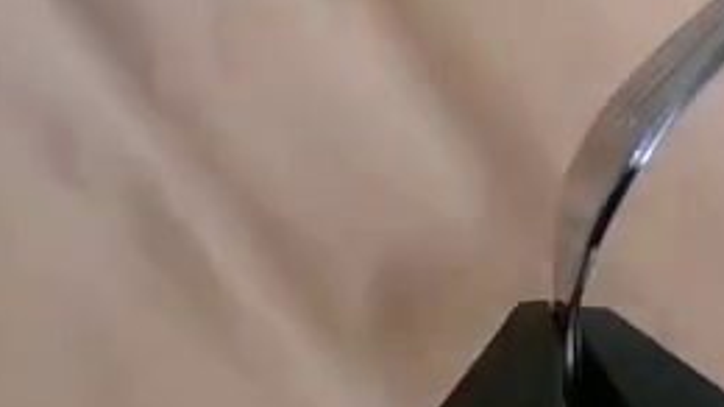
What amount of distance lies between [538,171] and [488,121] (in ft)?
0.047

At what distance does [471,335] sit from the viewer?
182 mm

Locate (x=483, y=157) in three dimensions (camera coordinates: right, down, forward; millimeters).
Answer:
(25, -9, 182)

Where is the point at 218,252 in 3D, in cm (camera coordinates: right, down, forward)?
(-2.7, 0.9, 18.1)

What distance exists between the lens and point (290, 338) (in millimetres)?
181

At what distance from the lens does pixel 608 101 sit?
0.599 ft

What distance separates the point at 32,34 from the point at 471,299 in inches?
3.87

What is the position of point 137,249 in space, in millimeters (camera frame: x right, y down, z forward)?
(-42, 9, 180)

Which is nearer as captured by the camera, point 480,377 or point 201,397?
point 480,377

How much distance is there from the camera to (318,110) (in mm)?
182

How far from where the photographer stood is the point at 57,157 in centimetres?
18.0

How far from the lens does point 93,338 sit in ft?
0.591

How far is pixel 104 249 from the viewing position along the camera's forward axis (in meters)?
0.180

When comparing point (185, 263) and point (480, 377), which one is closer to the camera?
point (480, 377)

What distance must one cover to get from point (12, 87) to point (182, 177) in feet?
0.116

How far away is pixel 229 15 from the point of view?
18.1cm

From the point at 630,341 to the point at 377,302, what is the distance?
0.094 metres

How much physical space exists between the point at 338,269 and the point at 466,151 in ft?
0.113

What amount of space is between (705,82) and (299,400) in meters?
0.106

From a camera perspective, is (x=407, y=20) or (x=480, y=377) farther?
(x=407, y=20)

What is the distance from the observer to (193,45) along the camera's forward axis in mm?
181
